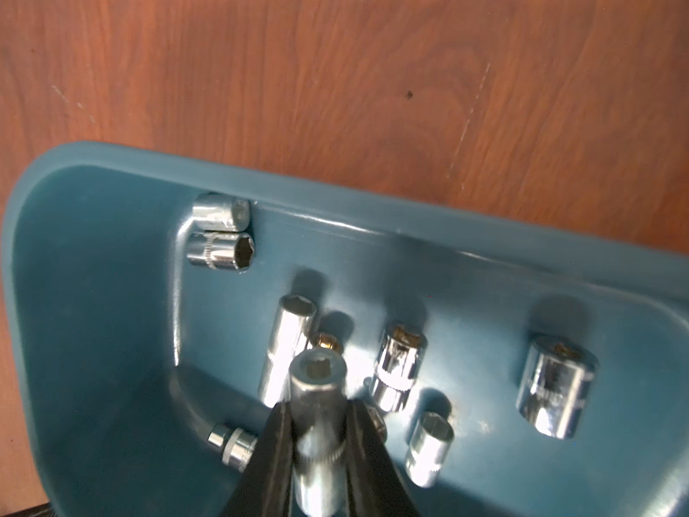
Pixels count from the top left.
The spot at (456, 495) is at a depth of 135 millimeters.
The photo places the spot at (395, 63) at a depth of 101 millimeters.
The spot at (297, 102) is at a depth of 112 millimeters.
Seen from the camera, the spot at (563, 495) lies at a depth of 122 millimeters.
